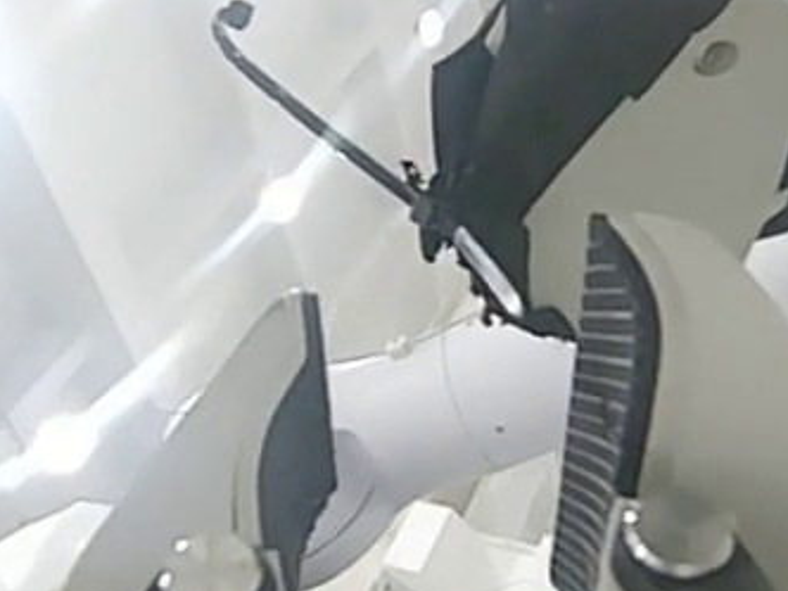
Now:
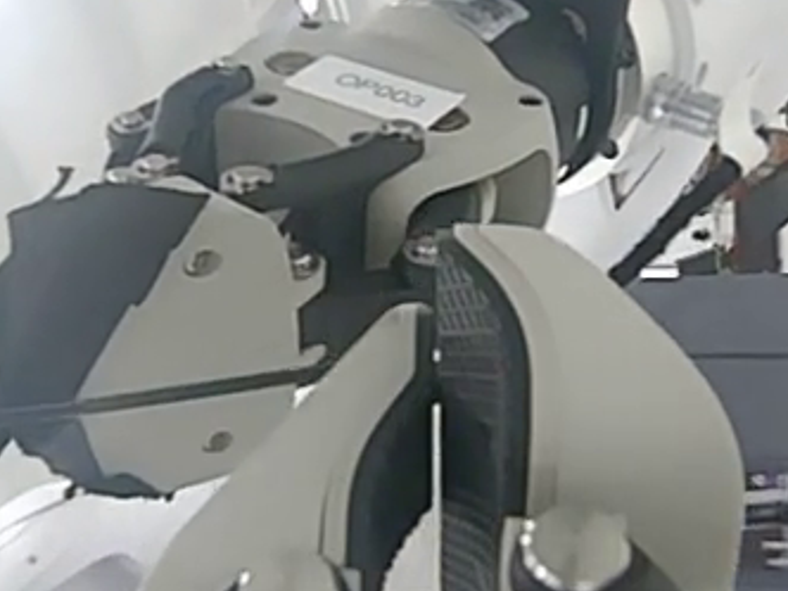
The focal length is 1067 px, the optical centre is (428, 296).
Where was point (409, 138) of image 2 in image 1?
out of view
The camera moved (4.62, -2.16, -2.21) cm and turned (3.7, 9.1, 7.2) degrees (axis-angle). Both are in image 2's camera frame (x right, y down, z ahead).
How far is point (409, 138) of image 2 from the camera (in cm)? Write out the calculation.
Same point in image 1: out of view, so can't triangulate
Depth ≈ 19.7 cm
